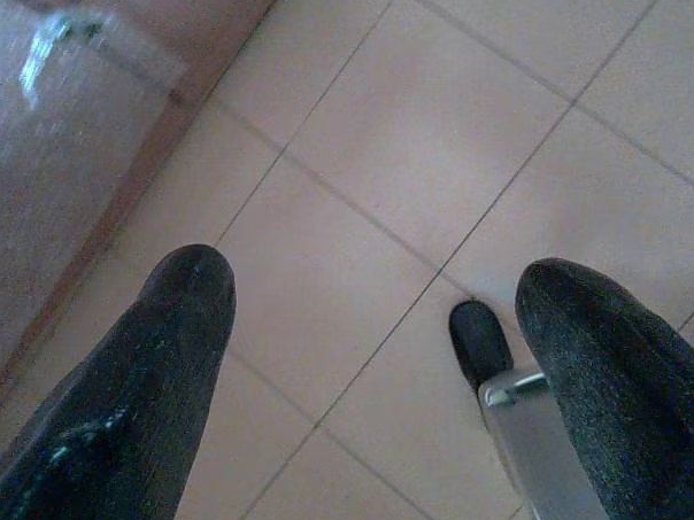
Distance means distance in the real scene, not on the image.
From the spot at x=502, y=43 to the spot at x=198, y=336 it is 67.2 cm.
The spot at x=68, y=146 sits 46.7 cm from the camera.
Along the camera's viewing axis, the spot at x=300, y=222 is 69.6 cm out.
